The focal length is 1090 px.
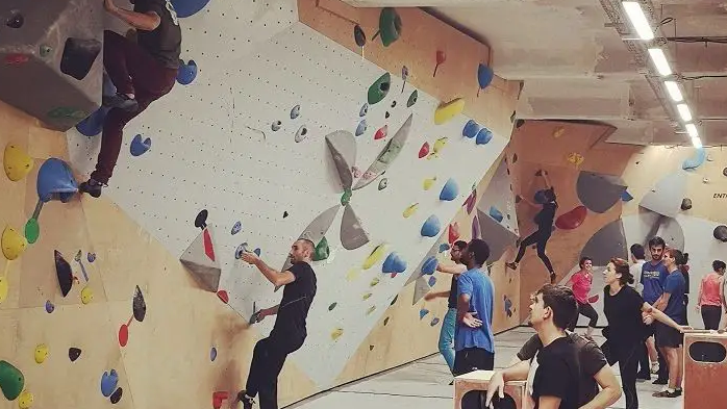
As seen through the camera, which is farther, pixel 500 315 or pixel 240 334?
pixel 500 315

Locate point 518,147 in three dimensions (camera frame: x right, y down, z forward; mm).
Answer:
(2610, -966, 18390)

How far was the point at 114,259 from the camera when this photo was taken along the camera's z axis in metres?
6.38

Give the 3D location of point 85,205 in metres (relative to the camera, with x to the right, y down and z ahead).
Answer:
(-1.52, 0.01, 6.03)

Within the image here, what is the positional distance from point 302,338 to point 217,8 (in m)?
2.40

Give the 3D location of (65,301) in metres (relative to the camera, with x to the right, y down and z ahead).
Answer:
(-1.60, 0.52, 5.89)

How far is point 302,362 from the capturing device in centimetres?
970

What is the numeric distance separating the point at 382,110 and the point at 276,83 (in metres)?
1.91

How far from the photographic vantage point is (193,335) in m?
7.43

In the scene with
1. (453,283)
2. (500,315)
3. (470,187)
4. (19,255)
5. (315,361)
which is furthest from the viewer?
(500,315)

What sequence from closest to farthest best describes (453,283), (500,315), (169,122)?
(169,122), (453,283), (500,315)

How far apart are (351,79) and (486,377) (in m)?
3.98

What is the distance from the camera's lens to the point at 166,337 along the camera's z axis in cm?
706

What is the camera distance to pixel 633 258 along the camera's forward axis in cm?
1703

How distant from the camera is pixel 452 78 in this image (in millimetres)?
10567

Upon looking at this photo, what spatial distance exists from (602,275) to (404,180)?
9.51 meters

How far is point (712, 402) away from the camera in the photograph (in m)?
7.60

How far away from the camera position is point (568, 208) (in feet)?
62.0

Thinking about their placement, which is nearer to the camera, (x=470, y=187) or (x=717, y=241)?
(x=470, y=187)

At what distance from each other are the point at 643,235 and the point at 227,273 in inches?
490

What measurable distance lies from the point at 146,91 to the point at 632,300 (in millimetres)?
4311

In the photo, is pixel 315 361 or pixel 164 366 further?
pixel 315 361

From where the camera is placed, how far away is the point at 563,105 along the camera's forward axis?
15.3 metres
